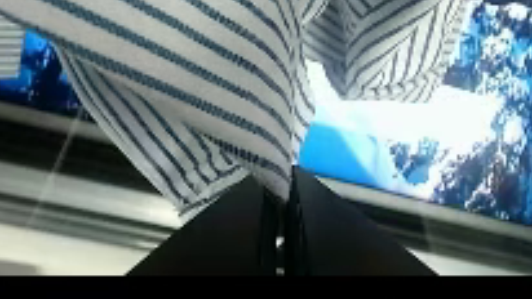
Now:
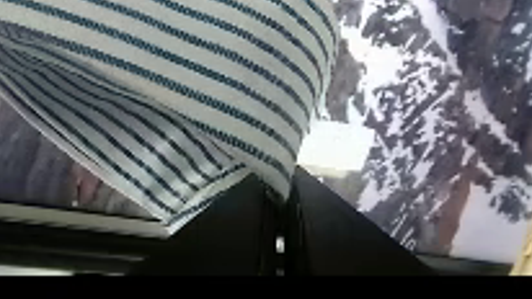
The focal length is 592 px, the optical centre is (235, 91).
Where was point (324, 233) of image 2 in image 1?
on the gripper
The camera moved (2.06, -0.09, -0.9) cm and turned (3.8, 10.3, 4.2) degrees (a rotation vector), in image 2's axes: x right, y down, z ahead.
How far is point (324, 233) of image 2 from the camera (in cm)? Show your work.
Match in image 1: it moves with the camera, so can't triangulate
Depth by eye ≈ 12.7 cm
